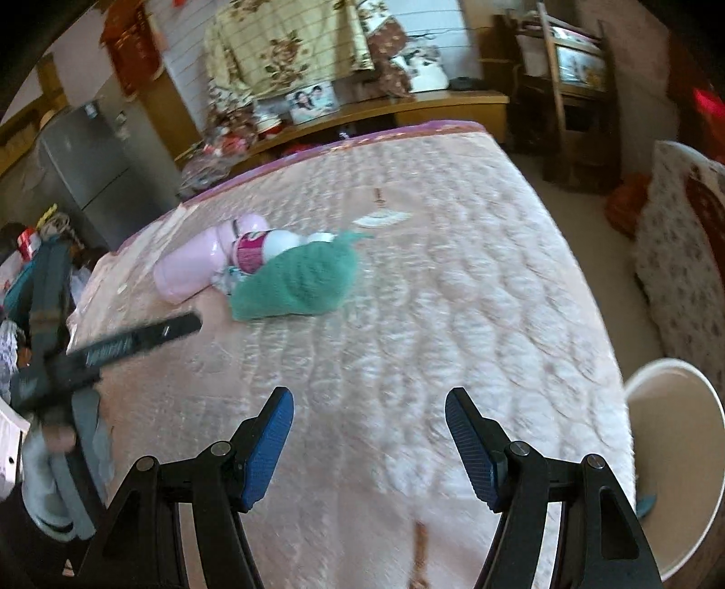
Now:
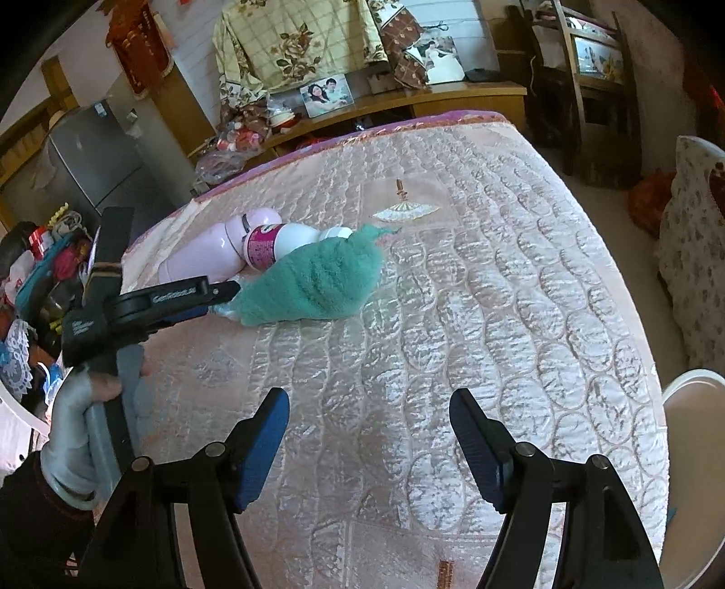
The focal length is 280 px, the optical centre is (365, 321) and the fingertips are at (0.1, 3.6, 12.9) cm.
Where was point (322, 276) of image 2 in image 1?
[307, 275]
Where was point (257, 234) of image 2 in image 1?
[245, 242]
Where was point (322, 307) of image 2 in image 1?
[307, 303]
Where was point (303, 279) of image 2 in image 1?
[290, 278]
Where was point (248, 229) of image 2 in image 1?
[238, 234]
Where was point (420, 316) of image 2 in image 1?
[393, 310]
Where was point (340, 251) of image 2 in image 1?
[323, 253]
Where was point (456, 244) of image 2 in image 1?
[427, 247]
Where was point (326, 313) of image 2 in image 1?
[311, 308]
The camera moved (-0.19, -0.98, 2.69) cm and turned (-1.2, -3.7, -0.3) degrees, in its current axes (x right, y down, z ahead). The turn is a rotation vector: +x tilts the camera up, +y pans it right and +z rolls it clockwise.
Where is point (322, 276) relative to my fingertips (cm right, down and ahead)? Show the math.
Same point in image 1: (307, 275)
Lens distortion: small
With the camera's turn undone = (307, 275) rotated by (1.2, 3.7, 0.3) degrees = (326, 269)
Parallax in y = 269 - 276 = -7 px, too small to triangulate
Estimated depth ~ 18.5 cm
Right of the camera = (x - centre x) * depth / focal length = (322 - 365) * 18.5 / 280 = -2.8 cm
Down from the camera = (y - centre y) * depth / focal length = (276 - 321) * 18.5 / 280 = -3.0 cm
From the fingertips = (right, down, depth) - fingertips = (-2.8, -3.0, 18.5) - (0.1, 3.6, 12.9) = (-2.9, -6.6, 5.6) cm
Between the fingers? no
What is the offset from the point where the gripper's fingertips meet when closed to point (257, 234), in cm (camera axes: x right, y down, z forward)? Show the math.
Same point in image 1: (245, 242)
Lens distortion: too large to triangulate
Estimated depth ~ 25.2 cm
Right of the camera ~ -10.6 cm
Down from the camera ~ -8.6 cm
From the fingertips = (right, down, depth) - fingertips = (-10.6, -8.6, 25.2) - (0.1, 3.6, 12.9) = (-10.7, -12.2, 12.3) cm
Between the fingers? no
